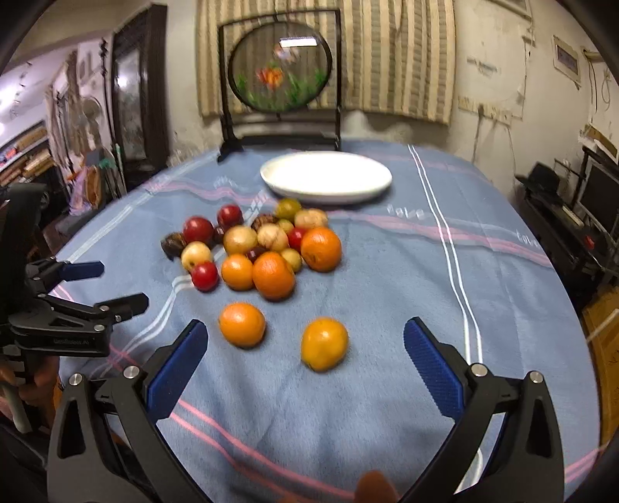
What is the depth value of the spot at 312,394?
That's 15 centimeters.
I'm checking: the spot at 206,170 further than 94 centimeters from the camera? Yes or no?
no
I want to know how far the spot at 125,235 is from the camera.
Roughly 34 centimeters from the viewpoint.
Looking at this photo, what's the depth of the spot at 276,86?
That's 54 centimeters.
